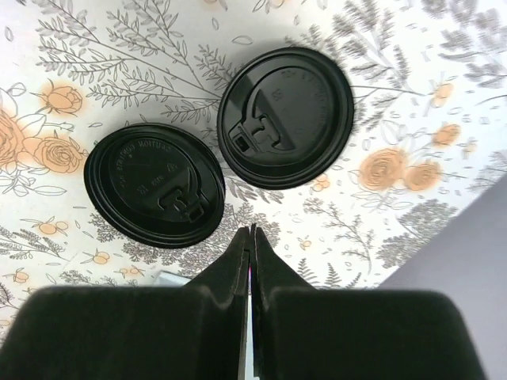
<question>which way to nudge the arm for the black lid at [286, 112], left or right</question>
<answer>right</answer>
<question>How far is the black lid at [286, 112] from me, looking through this camera? In millimetres, please. Number only.</question>
<answer>207</answer>
